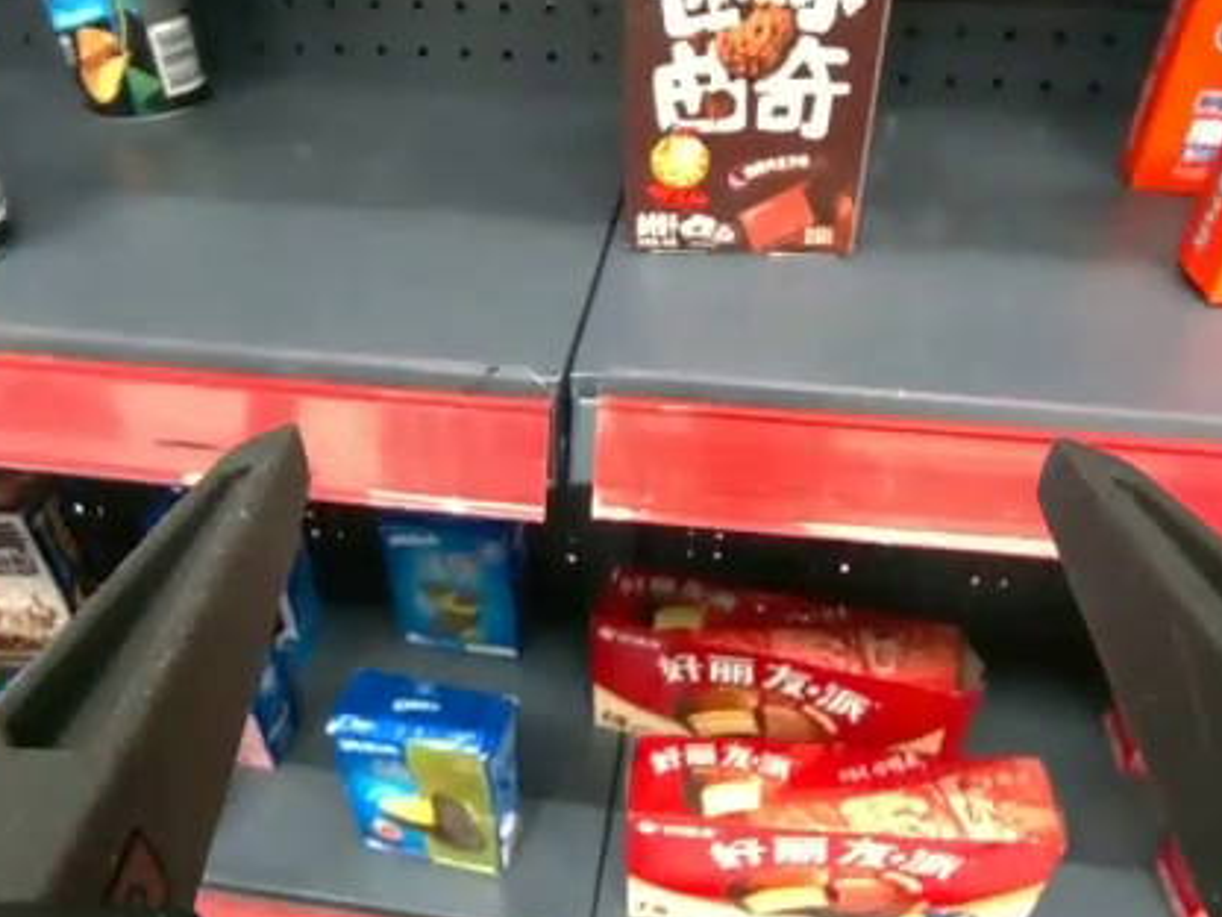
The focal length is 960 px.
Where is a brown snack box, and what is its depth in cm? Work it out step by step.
Position in the image: (750, 36)
Edge pixels: (627, 108), (873, 108)
Apparent size = 873 − 627 = 246 px
True size ≈ 8.4 cm
Distance from the camera = focal length × true size ÷ apparent size = 960 × 8.4 ÷ 246 = 32.8 cm
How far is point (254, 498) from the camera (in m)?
0.104
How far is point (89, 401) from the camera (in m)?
0.321
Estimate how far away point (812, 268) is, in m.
0.350
